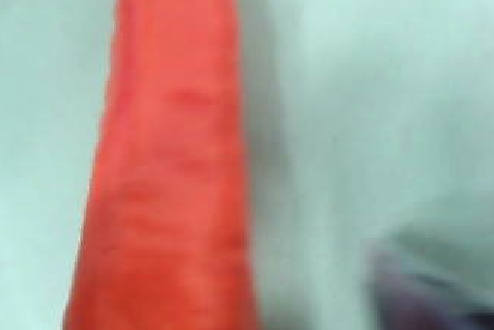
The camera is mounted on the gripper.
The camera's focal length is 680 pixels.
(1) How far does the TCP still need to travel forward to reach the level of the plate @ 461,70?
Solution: about 31 mm
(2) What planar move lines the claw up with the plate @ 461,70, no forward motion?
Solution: 65 mm to the right, 29 mm up
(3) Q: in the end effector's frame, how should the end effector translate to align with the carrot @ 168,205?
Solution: 1 mm to the left, 14 mm up
